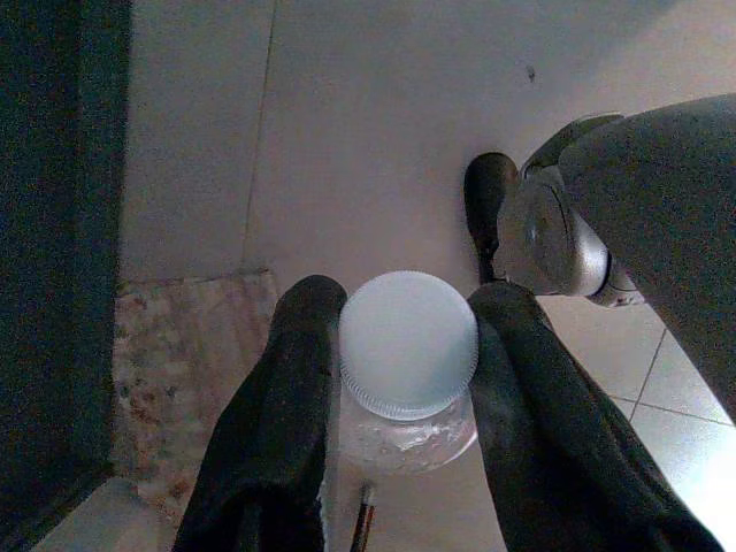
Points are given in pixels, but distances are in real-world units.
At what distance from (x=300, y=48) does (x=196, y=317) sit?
39.3 cm

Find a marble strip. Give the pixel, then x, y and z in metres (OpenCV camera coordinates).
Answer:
[173,378], at (-0.295, 0.155, 0.694)

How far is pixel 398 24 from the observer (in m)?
0.572

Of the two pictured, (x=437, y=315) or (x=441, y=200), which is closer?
(x=437, y=315)

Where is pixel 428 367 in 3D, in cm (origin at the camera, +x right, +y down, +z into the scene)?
(1.0, 1.7, 8.6)

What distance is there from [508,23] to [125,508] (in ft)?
2.828

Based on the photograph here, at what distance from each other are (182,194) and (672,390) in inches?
28.61

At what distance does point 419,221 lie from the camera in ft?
2.049

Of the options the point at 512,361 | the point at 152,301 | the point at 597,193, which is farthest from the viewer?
the point at 152,301

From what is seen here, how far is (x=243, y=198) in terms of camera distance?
64.3cm

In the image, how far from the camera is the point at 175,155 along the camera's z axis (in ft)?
2.093

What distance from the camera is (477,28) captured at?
56.2cm

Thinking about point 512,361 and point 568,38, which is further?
point 568,38

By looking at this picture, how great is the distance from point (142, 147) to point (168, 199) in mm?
77

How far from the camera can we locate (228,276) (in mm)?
663

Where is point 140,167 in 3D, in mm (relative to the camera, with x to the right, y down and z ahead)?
(-319, -149, 645)

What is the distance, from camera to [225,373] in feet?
2.253

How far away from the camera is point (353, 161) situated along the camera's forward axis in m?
0.616

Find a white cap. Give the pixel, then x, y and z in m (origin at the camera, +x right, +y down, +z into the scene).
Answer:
[407,344], at (0.007, 0.013, 0.087)
